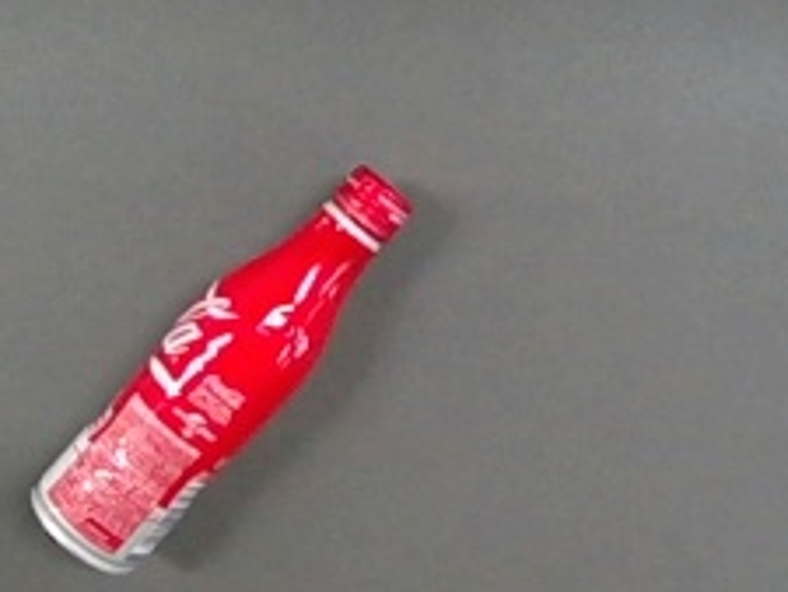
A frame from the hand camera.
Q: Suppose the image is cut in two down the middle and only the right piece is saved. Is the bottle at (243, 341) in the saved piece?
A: no
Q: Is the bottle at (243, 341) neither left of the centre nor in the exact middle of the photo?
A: no
